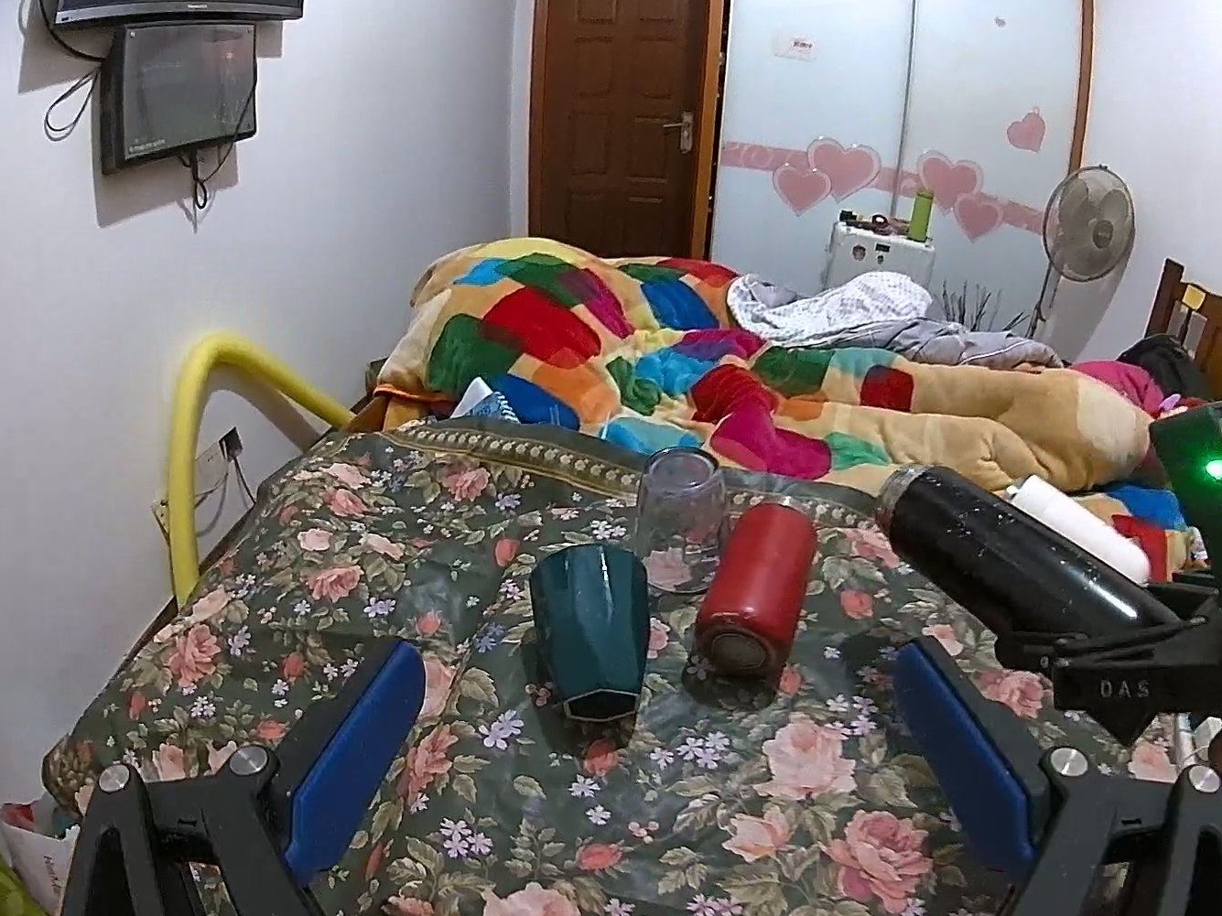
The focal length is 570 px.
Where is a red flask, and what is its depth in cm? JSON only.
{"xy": [757, 596], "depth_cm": 31.9}
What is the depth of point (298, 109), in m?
1.003
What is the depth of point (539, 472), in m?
0.622
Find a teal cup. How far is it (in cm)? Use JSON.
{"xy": [589, 592], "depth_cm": 30.9}
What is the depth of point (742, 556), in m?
0.345
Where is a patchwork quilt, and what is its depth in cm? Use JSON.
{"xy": [630, 352], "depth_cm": 88.9}
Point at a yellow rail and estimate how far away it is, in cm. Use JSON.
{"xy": [212, 352], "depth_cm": 91.4}
